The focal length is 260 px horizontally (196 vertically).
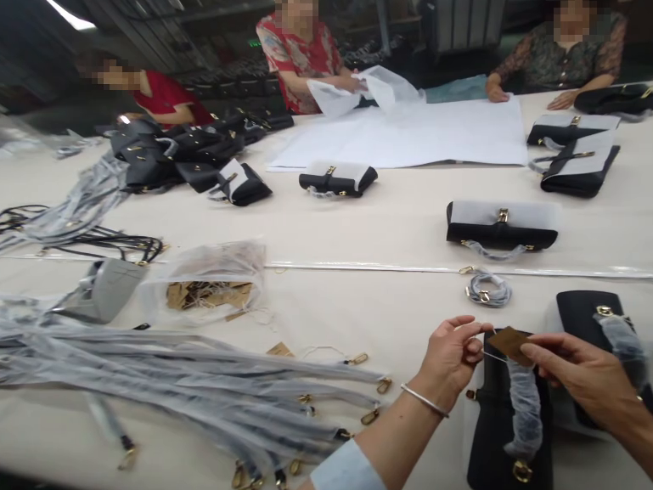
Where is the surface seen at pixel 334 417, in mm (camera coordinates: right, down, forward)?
(16, 393, 448)

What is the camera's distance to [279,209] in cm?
97.2

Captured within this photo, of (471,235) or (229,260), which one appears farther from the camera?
(229,260)

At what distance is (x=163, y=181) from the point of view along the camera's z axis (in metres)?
1.293

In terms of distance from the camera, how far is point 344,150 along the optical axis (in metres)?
1.099

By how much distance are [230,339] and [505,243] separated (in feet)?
2.311

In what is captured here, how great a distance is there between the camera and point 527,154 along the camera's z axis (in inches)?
30.20

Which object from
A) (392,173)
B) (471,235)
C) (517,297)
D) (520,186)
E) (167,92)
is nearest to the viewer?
(517,297)

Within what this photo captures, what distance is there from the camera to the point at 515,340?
0.272m

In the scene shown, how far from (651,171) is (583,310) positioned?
2.141 ft

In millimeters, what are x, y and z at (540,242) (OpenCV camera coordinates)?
(486, -8, 502)

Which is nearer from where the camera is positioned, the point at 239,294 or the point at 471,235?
the point at 471,235

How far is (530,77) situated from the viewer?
111.0cm

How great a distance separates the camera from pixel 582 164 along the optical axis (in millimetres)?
560

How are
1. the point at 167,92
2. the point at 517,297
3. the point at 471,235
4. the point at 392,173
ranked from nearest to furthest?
1. the point at 517,297
2. the point at 471,235
3. the point at 392,173
4. the point at 167,92

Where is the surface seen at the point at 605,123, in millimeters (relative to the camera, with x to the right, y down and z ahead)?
(877, -518, 657)

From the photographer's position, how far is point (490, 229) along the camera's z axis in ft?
1.783

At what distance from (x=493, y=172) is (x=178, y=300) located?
3.464 ft

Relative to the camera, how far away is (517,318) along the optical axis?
44.5 cm

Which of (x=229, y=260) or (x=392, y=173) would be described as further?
(x=392, y=173)

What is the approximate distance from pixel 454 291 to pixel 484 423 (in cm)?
30.8

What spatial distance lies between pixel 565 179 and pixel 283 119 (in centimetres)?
140.8

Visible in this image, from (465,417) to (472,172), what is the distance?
2.810 ft
